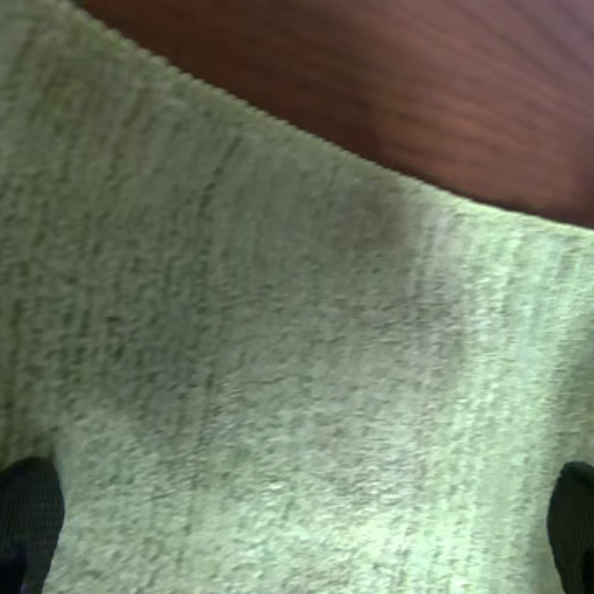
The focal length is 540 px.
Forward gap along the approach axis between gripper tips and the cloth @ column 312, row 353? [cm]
4.2
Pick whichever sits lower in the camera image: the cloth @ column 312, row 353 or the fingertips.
the fingertips
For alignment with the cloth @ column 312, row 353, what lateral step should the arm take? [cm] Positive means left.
-0.4
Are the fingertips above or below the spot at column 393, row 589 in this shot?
above
